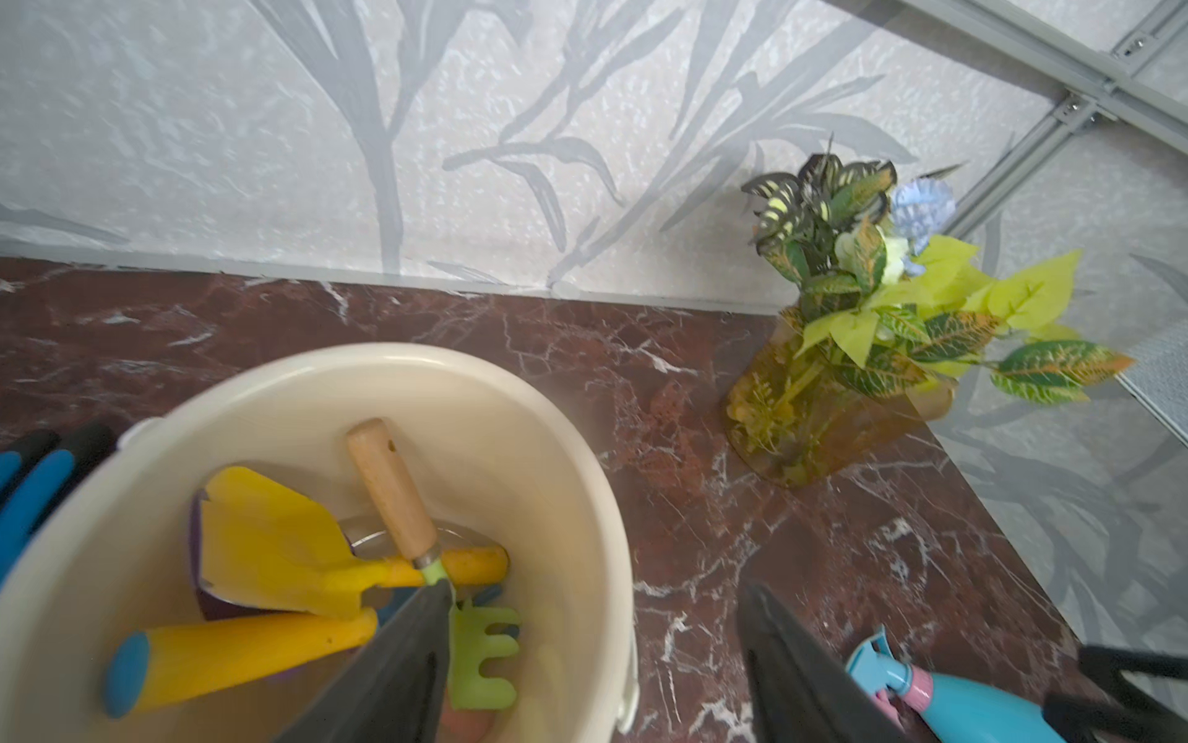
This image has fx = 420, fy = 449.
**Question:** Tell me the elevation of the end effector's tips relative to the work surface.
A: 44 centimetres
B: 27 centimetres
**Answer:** B: 27 centimetres

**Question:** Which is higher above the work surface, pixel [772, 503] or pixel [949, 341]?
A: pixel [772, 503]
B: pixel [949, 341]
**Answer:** B: pixel [949, 341]

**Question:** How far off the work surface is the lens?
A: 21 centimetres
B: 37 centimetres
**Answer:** B: 37 centimetres

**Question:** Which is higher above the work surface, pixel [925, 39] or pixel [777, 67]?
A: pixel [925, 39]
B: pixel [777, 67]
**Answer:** A: pixel [925, 39]

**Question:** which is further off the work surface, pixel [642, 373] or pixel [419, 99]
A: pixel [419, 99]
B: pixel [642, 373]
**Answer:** A: pixel [419, 99]

